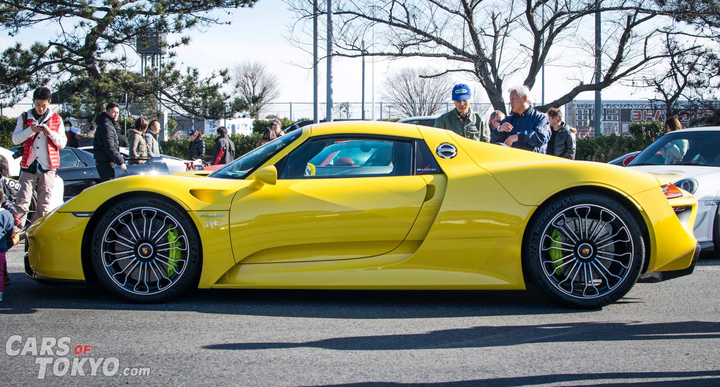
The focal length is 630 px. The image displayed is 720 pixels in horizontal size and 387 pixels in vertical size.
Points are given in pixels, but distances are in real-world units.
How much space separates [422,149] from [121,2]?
17985mm

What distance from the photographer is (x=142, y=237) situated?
13.5ft

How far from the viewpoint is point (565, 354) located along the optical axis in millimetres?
3111

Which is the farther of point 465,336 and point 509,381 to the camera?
point 465,336

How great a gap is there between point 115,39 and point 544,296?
18444 millimetres

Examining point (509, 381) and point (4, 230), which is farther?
point (4, 230)

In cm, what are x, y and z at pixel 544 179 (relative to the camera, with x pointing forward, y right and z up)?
(406, 118, 9)

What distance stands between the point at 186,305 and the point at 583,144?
674 inches

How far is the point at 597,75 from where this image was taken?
1694 centimetres

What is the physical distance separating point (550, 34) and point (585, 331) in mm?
14240

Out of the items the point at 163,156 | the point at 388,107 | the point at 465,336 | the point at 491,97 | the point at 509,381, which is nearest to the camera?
the point at 509,381

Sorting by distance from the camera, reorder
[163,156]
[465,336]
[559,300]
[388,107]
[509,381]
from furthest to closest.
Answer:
[388,107]
[163,156]
[559,300]
[465,336]
[509,381]

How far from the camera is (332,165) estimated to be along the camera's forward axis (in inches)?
168

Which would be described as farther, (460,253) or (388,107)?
(388,107)

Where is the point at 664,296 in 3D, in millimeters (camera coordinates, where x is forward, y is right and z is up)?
(4500, 2168, -736)

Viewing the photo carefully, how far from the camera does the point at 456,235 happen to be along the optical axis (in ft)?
13.0

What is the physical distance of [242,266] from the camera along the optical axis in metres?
4.04

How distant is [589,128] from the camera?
32.2m

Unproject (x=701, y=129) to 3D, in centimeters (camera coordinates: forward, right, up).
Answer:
(720, 389, 73)

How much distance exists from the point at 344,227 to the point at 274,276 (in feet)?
1.76

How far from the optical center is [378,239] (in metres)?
3.99

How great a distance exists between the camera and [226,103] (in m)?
21.0

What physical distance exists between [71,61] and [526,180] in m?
19.1
